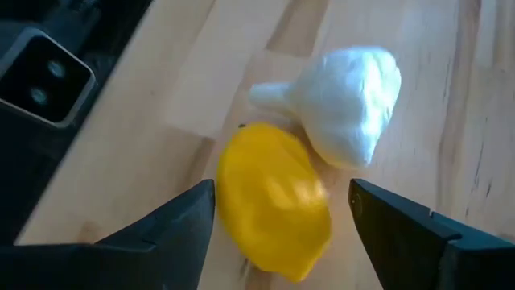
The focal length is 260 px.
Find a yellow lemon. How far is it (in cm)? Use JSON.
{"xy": [270, 192], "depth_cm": 9.7}
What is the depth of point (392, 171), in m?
0.136
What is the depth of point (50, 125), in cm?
15.5
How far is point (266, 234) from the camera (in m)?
0.099
